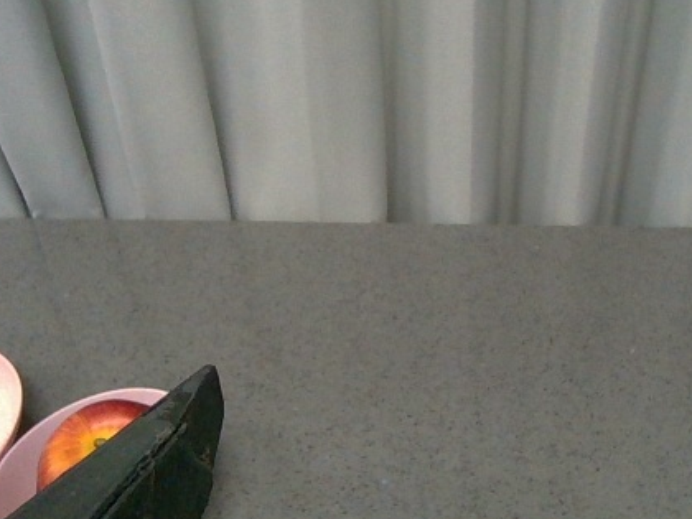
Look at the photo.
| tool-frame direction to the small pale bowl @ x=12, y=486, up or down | Down. |
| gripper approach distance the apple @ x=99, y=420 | 8.1 inches. |
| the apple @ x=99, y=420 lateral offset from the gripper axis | 8.0 inches left. |
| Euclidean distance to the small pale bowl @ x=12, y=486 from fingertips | 15.8 inches. |
